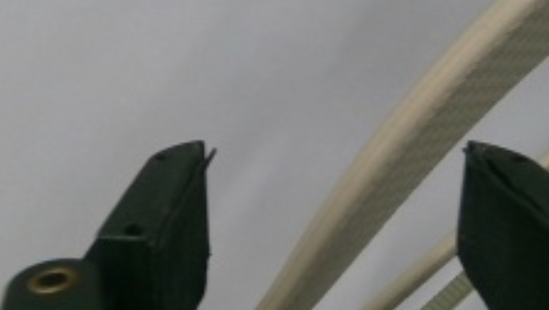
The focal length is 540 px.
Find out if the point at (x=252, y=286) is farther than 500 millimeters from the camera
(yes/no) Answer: no
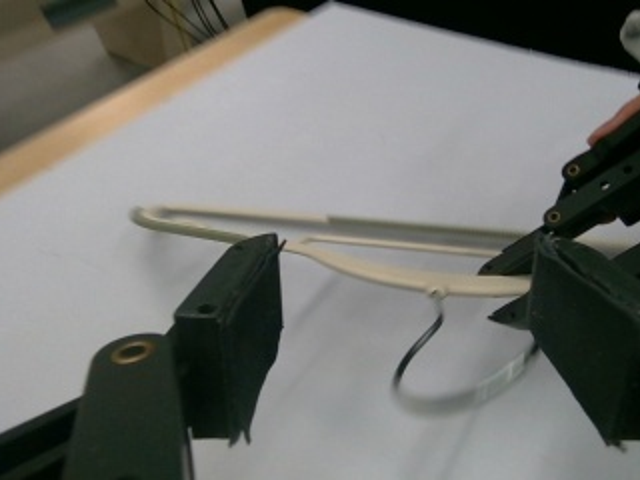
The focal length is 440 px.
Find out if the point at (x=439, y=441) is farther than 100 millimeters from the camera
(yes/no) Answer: yes
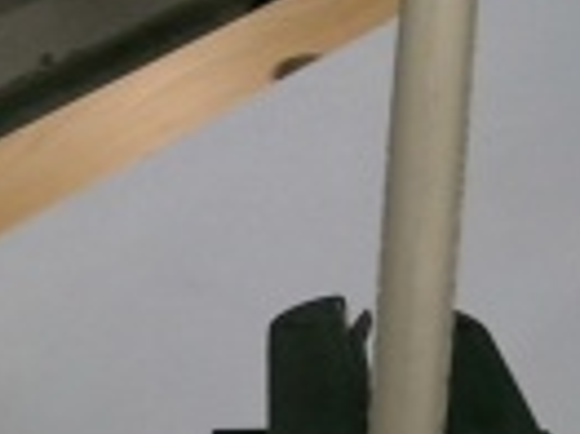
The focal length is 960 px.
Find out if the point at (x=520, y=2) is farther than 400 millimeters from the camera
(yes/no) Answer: yes
